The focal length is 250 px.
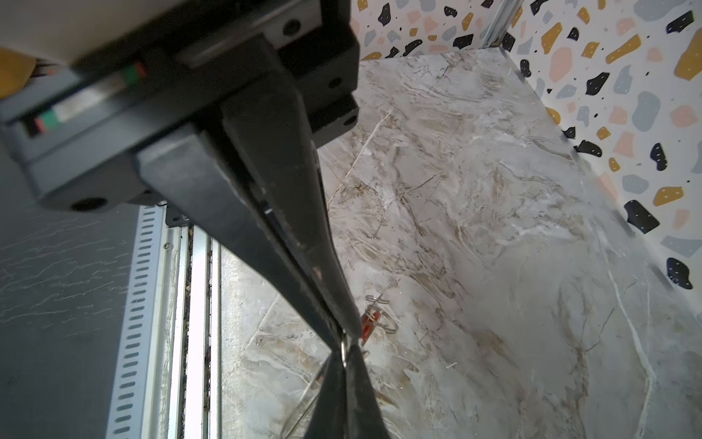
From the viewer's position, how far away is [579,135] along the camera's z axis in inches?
21.04

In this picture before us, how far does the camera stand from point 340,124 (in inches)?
4.42

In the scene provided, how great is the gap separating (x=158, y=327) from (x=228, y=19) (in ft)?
1.33

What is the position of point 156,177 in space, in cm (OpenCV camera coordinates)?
(-4.7, -0.9, 6.1)

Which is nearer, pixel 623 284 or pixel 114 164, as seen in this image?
pixel 114 164

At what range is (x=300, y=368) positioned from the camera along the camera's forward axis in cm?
33.0

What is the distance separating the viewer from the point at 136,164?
6.1 cm

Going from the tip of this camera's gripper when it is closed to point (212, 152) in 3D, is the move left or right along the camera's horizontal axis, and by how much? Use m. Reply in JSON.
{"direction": "left", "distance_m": 0.032}

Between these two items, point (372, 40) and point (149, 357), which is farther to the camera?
point (372, 40)

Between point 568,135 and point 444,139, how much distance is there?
0.30 m

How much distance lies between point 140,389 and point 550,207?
2.274 ft

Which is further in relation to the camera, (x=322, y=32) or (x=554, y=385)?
(x=554, y=385)

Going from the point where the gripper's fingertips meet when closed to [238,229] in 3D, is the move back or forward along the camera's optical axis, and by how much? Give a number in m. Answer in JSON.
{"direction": "back", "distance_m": 0.027}

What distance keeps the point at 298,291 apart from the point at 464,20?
2.709 ft

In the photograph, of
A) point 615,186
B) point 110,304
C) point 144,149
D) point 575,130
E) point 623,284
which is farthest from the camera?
point 575,130

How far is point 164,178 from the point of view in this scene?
6.1 cm

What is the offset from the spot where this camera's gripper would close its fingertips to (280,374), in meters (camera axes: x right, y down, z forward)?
(-0.086, 0.145, 0.232)

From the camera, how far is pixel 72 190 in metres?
0.06

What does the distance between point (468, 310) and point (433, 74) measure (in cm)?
50.6

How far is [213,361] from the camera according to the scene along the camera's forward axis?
329mm

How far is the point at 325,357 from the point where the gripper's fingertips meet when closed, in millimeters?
276

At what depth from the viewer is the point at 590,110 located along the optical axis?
1.664 feet

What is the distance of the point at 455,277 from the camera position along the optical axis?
0.39m

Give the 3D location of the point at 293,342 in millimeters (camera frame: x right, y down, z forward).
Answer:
(-73, 163, 343)

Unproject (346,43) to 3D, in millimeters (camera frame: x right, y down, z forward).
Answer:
(0, -54, 82)

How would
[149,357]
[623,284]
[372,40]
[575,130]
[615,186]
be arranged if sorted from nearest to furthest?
[149,357] → [623,284] → [615,186] → [575,130] → [372,40]

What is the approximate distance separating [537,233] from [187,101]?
21.00 inches
